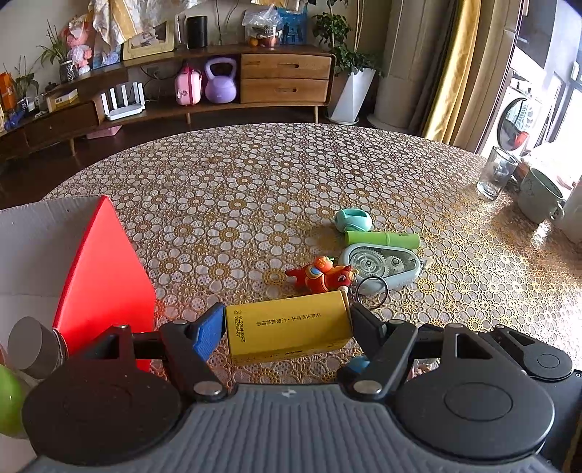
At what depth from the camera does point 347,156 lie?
0.385 metres

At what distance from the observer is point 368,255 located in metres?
0.239

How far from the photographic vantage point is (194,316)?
0.659 feet

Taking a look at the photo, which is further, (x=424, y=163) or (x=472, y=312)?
(x=424, y=163)

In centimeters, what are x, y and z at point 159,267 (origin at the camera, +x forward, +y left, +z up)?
(22.9, 11.8, -2.3)

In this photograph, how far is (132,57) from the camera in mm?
1144

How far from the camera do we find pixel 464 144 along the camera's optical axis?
1.418 metres

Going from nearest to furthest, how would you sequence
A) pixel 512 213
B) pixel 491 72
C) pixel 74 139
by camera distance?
pixel 512 213
pixel 491 72
pixel 74 139

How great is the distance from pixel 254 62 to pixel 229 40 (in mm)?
389

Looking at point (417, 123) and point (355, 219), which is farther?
point (417, 123)

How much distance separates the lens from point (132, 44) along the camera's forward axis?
3.591 ft

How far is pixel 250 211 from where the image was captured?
0.941 feet

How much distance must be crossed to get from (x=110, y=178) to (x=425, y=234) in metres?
0.417

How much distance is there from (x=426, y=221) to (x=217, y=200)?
0.249 metres

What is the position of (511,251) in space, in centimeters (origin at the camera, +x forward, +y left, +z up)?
(28.2, -30.7, -1.3)

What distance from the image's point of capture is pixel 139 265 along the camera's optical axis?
0.172m

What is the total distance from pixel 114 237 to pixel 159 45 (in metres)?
1.671
